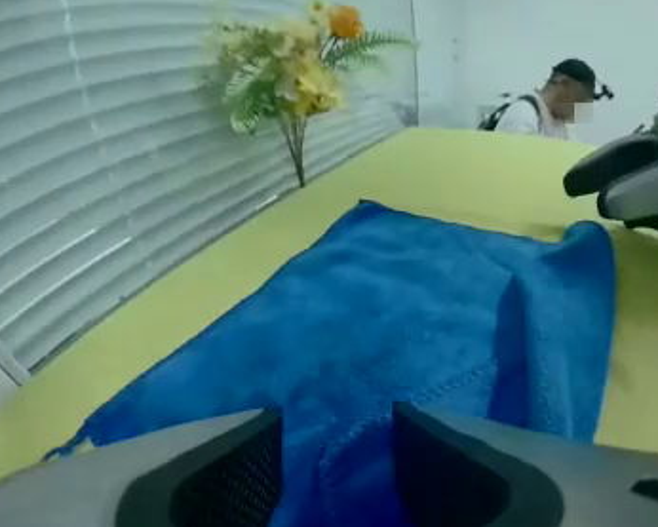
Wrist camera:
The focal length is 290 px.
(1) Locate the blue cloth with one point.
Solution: (415, 292)
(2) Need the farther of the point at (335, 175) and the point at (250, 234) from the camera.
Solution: The point at (335, 175).
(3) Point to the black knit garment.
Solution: Not visible.
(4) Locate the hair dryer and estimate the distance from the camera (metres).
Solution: Not in this picture.
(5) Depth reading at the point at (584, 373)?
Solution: Roughly 0.114 m.
